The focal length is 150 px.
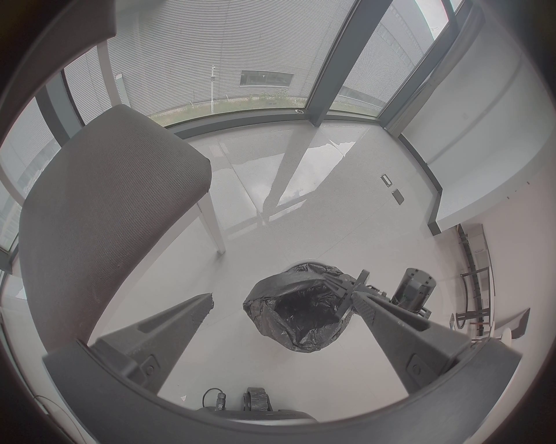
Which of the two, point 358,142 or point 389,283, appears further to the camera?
point 358,142

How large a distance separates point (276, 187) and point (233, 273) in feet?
1.443

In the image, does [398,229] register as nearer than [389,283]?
No

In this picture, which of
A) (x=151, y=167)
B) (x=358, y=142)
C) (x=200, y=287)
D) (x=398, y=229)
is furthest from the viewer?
(x=358, y=142)

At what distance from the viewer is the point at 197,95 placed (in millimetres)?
577

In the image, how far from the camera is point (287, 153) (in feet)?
2.756

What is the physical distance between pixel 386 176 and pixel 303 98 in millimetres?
939

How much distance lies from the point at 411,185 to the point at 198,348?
2042mm

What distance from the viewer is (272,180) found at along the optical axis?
73.3cm

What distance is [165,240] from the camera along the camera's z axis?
171 mm

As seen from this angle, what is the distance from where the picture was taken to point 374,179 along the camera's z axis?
100.8 cm

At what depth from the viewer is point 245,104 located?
0.782 meters

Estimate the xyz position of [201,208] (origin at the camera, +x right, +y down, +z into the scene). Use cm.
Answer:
(-11.7, -2.2, 21.6)

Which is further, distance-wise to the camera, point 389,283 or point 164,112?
point 389,283

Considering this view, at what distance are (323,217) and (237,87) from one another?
0.872m

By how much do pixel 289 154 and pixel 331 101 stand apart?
58.6 cm

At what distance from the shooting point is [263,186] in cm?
70.6

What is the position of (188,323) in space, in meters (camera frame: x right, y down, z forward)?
(-0.045, 0.052, 0.061)

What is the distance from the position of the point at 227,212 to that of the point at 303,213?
1.127ft

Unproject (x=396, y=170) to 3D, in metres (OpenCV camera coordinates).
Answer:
(1.187, -0.524, 1.214)

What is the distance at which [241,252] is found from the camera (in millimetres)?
563

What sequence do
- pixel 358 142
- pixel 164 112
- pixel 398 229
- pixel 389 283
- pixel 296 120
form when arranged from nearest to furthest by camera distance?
pixel 164 112, pixel 389 283, pixel 398 229, pixel 296 120, pixel 358 142

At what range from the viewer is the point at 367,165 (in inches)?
41.58
